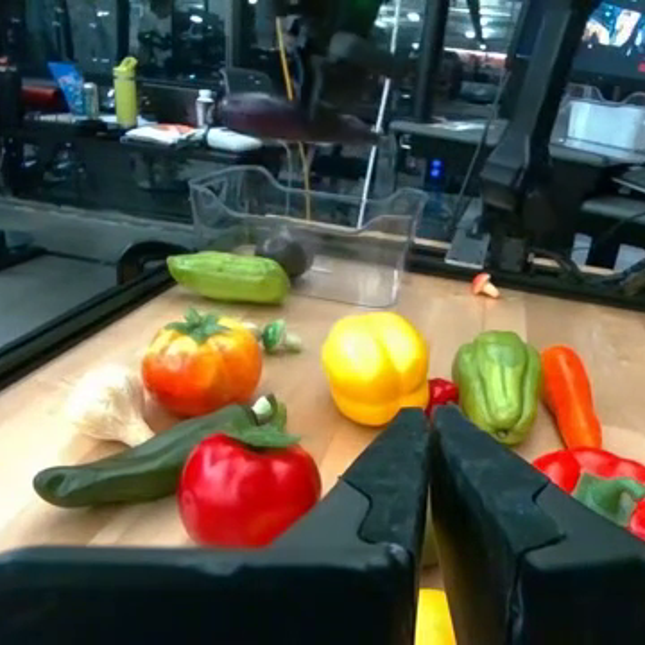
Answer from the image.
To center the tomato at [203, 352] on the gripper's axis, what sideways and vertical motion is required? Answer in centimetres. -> 12.9 cm left, 9.3 cm down.
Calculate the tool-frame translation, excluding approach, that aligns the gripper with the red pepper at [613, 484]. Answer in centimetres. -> 9.8 cm right, 10.3 cm down.
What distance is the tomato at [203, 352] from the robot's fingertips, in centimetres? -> Approximately 30.9 cm.
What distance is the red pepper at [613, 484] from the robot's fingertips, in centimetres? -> Approximately 19.2 cm.
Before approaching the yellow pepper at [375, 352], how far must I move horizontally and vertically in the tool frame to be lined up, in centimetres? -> 1.3 cm left, 9.9 cm down.
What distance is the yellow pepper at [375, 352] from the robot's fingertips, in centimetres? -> Approximately 29.8 cm.
